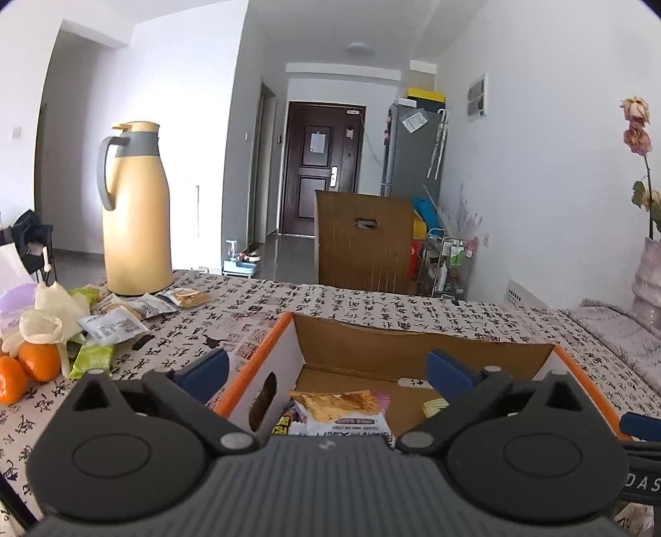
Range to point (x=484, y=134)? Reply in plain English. In camera coordinates, point (x=484, y=134) has a depth of 1.80 m.
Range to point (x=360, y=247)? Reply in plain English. In camera coordinates, point (x=360, y=247) has a depth of 1.15 m.
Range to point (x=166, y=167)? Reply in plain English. In camera coordinates, point (x=166, y=167) has a depth of 2.47 m.
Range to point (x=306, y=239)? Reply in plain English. In camera coordinates, point (x=306, y=239) has a depth of 4.59 m.
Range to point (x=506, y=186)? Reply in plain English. In camera coordinates, point (x=506, y=186) has a depth of 1.53 m.
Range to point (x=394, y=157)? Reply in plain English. In camera coordinates, point (x=394, y=157) has a depth of 2.83 m.
